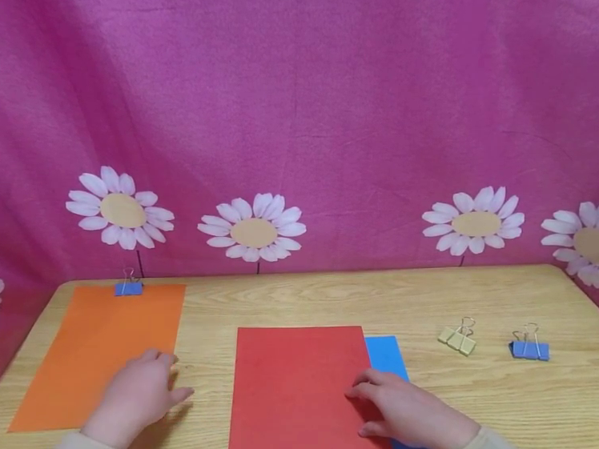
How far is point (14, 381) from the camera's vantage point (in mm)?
575

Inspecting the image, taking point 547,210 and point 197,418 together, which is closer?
point 197,418

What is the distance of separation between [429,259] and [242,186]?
416 mm

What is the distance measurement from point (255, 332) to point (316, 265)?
0.651 feet

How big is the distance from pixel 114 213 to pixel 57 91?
0.232m

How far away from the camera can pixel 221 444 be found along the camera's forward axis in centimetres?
50.9

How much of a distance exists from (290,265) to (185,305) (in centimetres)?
21.4

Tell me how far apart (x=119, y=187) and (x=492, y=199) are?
613mm

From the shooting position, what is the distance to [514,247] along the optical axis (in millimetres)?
797

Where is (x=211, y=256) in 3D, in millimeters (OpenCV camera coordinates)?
(-167, 68, 747)

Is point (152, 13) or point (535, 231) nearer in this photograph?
point (152, 13)

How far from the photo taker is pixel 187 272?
784mm

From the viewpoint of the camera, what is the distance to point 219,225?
673 millimetres

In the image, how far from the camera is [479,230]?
2.464ft

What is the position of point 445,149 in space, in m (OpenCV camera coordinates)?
(0.216, -0.125, 0.618)

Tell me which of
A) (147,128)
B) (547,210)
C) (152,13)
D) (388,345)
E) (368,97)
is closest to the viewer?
(152,13)

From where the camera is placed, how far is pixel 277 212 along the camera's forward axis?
662 mm

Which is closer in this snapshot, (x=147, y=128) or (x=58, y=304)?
(x=147, y=128)

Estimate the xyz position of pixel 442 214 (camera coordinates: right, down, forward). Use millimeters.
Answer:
(255, -19, 736)

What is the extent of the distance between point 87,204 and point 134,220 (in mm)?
81

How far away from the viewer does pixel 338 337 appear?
0.658 m

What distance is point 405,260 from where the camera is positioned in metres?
0.801

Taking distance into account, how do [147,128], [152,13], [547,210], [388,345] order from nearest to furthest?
[152,13] → [147,128] → [388,345] → [547,210]
